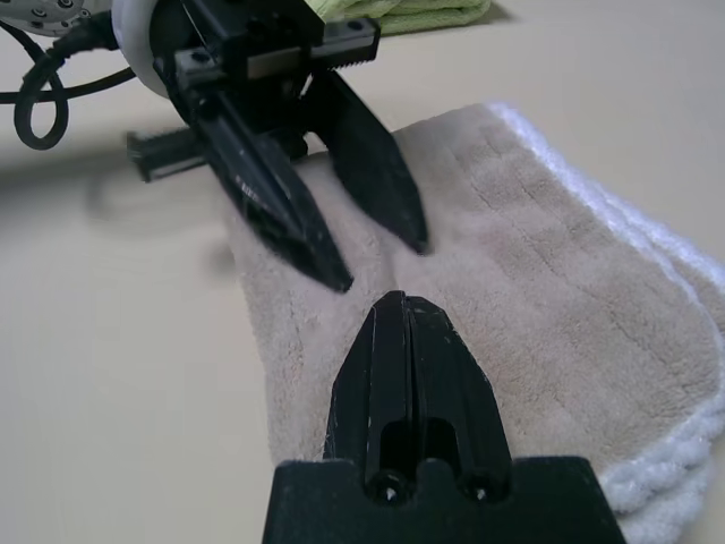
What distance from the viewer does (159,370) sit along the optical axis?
0.150m

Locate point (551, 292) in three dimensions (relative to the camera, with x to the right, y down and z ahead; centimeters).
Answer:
(5.9, 0.6, 13.6)

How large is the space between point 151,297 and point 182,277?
0.047 ft

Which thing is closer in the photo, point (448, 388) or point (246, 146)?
point (448, 388)

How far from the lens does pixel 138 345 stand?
0.157 meters

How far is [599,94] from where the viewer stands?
290mm

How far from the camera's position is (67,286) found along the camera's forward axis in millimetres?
174

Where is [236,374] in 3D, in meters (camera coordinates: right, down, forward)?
(-0.040, 0.034, 0.150)

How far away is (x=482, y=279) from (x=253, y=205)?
77 millimetres

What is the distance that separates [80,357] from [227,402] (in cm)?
5.6

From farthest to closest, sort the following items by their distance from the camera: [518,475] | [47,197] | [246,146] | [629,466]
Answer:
[47,197] > [246,146] > [629,466] > [518,475]

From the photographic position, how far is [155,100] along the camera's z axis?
0.274 meters

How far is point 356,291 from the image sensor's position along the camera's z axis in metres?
0.133

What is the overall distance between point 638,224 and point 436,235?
72 millimetres

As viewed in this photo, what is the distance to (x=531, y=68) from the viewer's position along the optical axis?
0.314m

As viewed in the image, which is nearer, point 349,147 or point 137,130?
point 349,147

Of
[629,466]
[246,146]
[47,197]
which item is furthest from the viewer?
[47,197]

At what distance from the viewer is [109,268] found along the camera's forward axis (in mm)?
181

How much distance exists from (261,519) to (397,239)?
9.3 cm

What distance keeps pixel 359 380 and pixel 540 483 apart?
0.122ft

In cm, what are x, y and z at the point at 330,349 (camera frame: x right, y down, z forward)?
(-0.7, 2.0, 12.0)

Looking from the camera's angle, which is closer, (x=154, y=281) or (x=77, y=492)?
(x=77, y=492)

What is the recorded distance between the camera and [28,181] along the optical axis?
0.218m
